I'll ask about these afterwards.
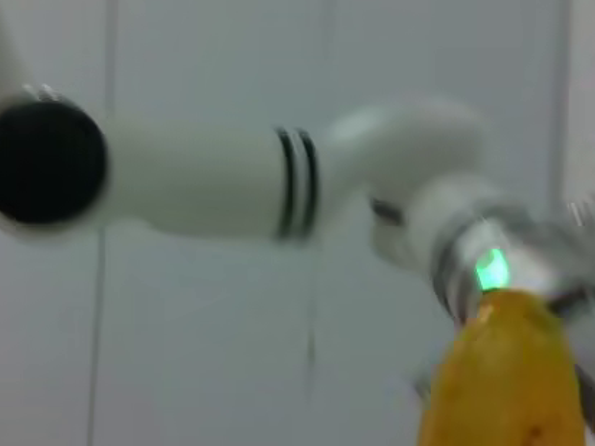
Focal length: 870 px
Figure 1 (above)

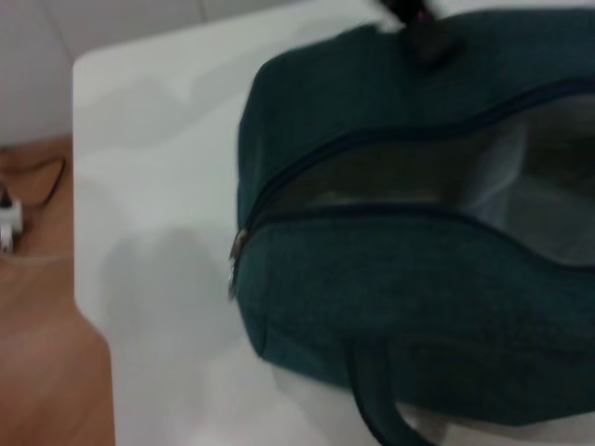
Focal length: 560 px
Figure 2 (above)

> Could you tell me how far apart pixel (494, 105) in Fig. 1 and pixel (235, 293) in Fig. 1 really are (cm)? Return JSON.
{"answer_cm": 50}
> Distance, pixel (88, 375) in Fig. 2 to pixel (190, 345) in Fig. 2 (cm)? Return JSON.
{"answer_cm": 93}
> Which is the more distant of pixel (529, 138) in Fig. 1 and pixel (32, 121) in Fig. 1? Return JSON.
{"answer": "pixel (529, 138) in Fig. 1"}
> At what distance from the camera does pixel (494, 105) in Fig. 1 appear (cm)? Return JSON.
{"answer_cm": 138}
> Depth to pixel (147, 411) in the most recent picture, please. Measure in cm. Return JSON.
{"answer_cm": 36}
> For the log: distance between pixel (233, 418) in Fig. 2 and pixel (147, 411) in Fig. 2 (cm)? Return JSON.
{"answer_cm": 6}
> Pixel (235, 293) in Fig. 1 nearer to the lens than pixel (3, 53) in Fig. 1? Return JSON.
{"answer": false}
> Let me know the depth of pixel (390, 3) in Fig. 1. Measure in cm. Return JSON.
{"answer_cm": 141}
